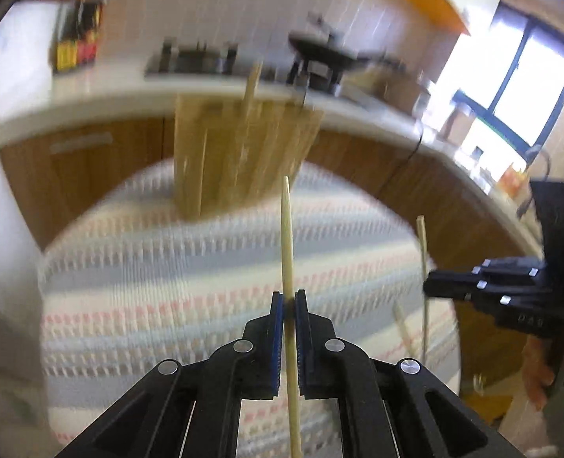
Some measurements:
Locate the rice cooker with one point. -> Not visible
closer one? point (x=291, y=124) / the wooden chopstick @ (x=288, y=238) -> wooden chopstick @ (x=288, y=238)
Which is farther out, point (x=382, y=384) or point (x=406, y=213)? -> point (x=406, y=213)
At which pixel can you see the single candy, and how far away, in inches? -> Not in frame
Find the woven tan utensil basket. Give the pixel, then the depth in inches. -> (x=235, y=152), 9.7 in
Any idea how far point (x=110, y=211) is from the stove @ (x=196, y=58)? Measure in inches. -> 19.8
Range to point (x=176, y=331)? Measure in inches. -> 7.8
